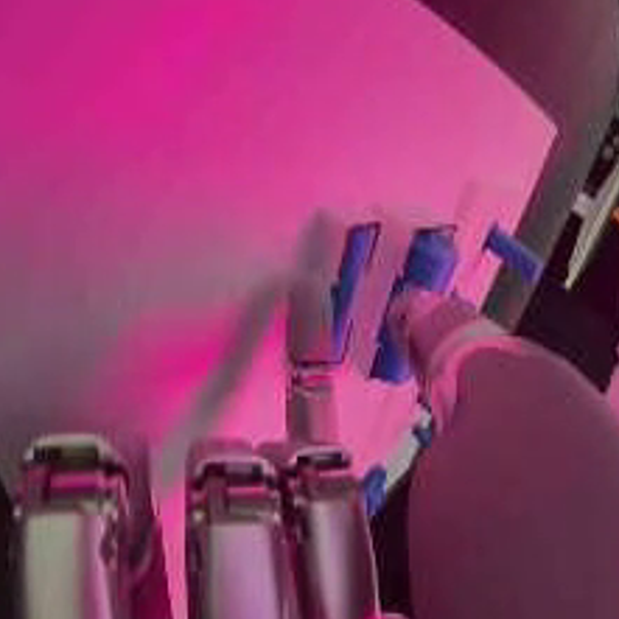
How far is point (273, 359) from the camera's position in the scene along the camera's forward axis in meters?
0.149

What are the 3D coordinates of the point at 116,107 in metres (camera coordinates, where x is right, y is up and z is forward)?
(-0.041, 0.035, 0.074)

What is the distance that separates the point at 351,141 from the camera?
0.127 meters

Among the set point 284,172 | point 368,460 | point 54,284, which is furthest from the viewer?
point 368,460

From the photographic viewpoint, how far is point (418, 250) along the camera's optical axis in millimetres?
149

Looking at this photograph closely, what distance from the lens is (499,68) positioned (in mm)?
170

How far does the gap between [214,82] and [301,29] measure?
0.088 feet

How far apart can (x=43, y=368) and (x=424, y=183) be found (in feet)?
0.518

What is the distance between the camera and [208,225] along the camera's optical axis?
0.104 meters

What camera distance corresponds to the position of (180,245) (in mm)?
100

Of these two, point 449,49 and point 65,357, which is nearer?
point 65,357

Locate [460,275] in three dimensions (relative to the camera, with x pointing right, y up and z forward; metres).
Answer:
(0.102, 0.021, 0.245)

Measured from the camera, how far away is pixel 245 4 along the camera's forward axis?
3.24 inches

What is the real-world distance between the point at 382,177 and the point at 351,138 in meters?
0.026

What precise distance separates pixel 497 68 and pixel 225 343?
0.168 meters

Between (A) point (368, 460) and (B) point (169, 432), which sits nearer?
(B) point (169, 432)

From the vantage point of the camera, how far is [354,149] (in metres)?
0.130

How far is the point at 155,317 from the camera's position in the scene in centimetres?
10.4

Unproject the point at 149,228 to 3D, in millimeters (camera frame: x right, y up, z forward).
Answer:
(-40, 17, 92)

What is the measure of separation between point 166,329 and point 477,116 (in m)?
0.165

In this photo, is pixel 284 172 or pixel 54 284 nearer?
pixel 54 284

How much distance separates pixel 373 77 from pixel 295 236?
2.00 inches

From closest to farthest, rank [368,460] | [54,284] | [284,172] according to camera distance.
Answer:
[54,284] → [284,172] → [368,460]
